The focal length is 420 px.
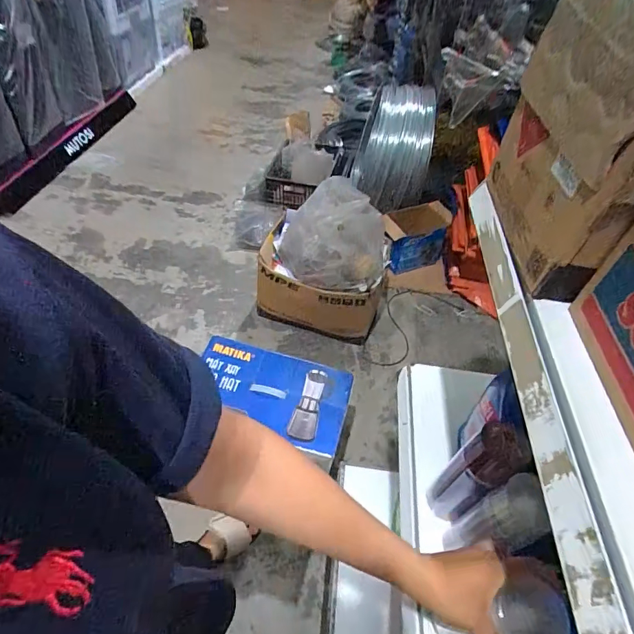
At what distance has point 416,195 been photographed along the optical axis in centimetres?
217.4

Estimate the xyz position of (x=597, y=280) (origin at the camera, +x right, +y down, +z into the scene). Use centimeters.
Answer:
(23.2, -3.0, 34.8)

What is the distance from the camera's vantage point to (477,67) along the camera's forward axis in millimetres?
1553

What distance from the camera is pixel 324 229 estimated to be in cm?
136.6

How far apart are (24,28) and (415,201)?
185.3 cm

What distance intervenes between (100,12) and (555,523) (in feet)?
8.53

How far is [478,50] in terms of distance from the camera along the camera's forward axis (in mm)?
1553

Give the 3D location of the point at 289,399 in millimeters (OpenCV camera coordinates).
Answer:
(-70, 213, 1079)

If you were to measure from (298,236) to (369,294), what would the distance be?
1.050 ft

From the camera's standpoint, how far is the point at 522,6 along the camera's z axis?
1.44m

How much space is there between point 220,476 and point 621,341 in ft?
1.01

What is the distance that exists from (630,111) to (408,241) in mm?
1527

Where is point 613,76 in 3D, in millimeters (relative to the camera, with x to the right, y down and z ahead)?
(213, -173, 302)

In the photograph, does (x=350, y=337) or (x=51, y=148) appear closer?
(x=350, y=337)

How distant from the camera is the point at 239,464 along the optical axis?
11.64 inches

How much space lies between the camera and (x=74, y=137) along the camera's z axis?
2141mm

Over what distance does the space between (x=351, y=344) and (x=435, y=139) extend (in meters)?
1.00

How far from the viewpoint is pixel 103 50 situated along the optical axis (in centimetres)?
218.2

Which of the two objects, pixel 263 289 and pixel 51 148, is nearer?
pixel 263 289

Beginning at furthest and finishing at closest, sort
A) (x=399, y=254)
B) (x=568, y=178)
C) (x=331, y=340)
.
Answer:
(x=399, y=254), (x=331, y=340), (x=568, y=178)

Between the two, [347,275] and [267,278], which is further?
[267,278]

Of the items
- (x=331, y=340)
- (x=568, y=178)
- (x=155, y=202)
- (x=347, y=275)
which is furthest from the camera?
(x=155, y=202)

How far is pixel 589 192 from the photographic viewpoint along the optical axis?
32.0 centimetres
